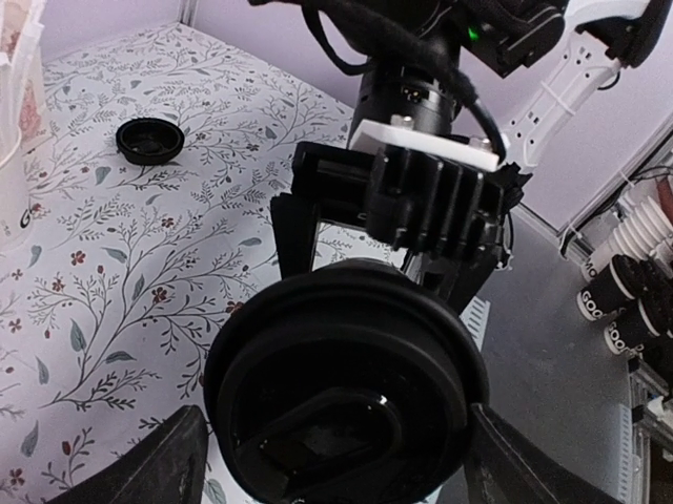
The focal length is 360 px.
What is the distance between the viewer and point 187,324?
299 millimetres

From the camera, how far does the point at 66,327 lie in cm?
24.9

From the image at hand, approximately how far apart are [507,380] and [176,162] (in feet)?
1.61

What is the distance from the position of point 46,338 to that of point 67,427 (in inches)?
3.18

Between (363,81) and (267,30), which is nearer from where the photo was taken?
(363,81)

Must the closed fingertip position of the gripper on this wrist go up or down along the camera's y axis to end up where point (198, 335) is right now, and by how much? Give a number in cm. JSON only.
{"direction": "down", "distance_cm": 2.7}

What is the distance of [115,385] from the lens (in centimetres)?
24.0

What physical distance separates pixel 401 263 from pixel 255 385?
368 mm

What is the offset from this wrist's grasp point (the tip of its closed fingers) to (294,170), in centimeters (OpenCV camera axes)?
(-1.8, -8.7, 6.7)

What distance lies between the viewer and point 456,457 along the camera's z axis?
3.47 inches

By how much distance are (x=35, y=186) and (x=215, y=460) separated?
1.164ft

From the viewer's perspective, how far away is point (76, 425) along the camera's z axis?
0.21 meters

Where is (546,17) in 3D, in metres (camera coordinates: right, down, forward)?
(0.121, -0.130, 0.150)

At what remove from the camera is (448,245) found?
3.42 inches

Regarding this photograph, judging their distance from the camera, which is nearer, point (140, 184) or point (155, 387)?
point (155, 387)

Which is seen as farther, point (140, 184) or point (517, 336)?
point (517, 336)

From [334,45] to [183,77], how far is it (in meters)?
0.30

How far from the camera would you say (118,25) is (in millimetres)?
565

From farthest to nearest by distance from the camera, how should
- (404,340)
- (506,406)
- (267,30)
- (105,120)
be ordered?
(267,30) > (105,120) > (506,406) > (404,340)

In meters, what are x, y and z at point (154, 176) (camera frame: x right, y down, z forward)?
(-0.213, -0.083, 0.385)

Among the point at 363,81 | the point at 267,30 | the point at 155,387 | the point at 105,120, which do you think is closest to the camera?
the point at 363,81

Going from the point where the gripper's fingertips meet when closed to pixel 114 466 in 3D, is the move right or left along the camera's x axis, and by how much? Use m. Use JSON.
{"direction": "left", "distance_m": 0.048}

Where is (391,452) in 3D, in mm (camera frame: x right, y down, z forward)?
(16, 58, 89)

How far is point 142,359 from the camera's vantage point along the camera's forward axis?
0.26 meters

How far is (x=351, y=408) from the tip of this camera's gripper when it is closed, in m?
0.01

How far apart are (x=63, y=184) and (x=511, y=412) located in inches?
23.10

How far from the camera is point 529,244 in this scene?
595 mm
